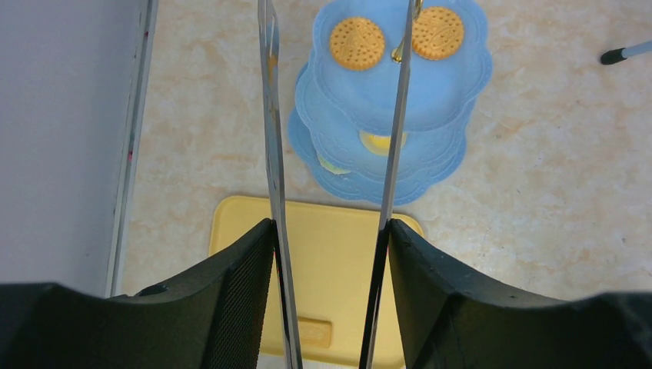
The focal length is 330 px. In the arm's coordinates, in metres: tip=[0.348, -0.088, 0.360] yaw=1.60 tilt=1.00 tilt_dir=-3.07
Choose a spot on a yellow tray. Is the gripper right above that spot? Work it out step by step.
Yellow tray: pixel (331, 232)
Spot straight below the gripper: (343, 227)
Offset right in the picture ≈ -0.018 m
Offset up in the picture ≈ -0.007 m
Picture right, in the arm's axes = (cos(yaw), sin(yaw)) = (cos(1.60), sin(1.60)) = (-0.029, 1.000)
Picture up, in the arm's axes = (-sin(yaw), cos(yaw)) = (-1.000, -0.029)
Move = offset right * picture right + offset up * picture up = -0.018 * (-0.029, 1.000) + (-0.007) * (-1.000, -0.029) = (0.008, -0.018) m
New position = tip + move = (0.348, -0.088) + (0.008, -0.018) = (0.356, -0.106) m
Distance to move = sqrt(0.008^2 + (-0.018)^2) = 0.01970 m
Lined up (within 0.02 m)? 0.01970 < 0.02, so yes
